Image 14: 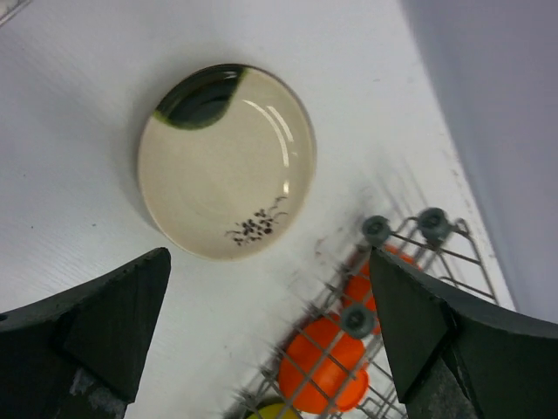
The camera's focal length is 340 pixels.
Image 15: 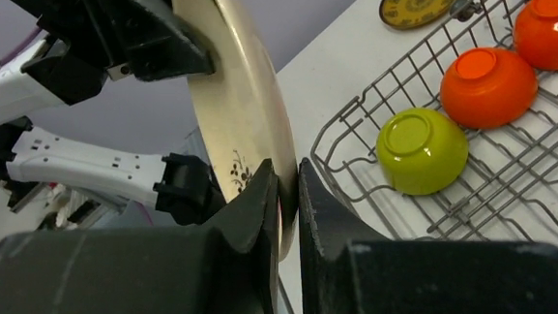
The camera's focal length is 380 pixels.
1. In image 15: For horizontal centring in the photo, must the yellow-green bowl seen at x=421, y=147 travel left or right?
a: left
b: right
a
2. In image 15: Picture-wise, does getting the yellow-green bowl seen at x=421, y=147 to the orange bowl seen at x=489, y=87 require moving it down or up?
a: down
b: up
b
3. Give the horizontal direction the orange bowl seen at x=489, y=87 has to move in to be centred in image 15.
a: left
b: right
a
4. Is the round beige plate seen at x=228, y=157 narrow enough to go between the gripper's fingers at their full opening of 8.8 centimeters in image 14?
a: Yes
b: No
b
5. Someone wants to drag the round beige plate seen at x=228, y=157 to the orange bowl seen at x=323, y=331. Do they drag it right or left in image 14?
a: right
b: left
a
